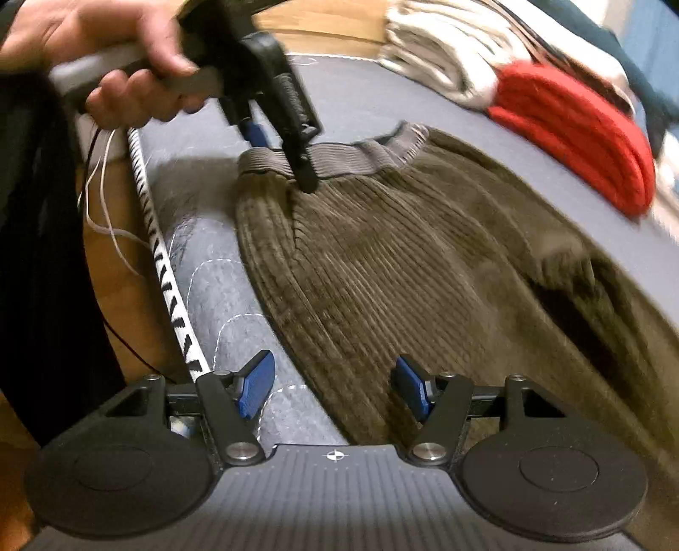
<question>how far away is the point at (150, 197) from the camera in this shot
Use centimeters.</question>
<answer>22.5</answer>
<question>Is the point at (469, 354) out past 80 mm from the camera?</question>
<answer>Yes.</answer>
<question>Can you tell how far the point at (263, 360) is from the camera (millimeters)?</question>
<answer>118</answer>
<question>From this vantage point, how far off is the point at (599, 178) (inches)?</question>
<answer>24.5</answer>
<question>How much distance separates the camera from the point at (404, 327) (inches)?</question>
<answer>7.2</answer>
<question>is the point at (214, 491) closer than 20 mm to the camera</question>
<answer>No.</answer>
